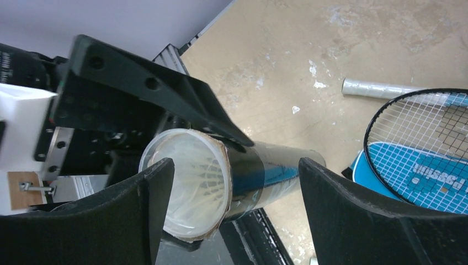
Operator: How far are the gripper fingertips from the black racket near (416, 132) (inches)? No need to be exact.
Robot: 16 inches, roughly.
